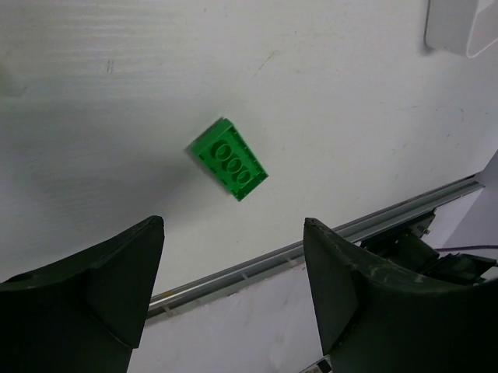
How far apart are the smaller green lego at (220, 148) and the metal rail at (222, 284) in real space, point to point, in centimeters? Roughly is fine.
18 centimeters

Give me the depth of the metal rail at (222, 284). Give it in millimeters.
325 millimeters

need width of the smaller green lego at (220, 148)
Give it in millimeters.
32 millimeters

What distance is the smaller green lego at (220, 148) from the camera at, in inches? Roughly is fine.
8 inches

